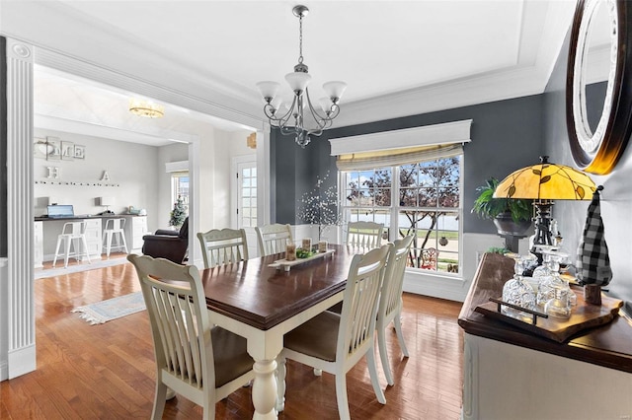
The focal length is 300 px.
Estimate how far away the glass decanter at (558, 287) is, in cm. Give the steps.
Edge pixels: (561, 256), (551, 317)
Actual size ~ 20.5 cm
Apparent size = sqrt((561 - 551)**2 + (317 - 256)**2) = 62 px
Depth = focal length * actual size / apparent size = 300 * 20.5 / 62 = 99.2 cm
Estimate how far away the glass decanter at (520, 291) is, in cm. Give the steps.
Edge pixels: (521, 258), (518, 317)
Actual size ~ 19.9 cm
Apparent size = sqrt((521 - 518)**2 + (317 - 258)**2) = 59 px
Depth = focal length * actual size / apparent size = 300 * 19.9 / 59 = 101.2 cm
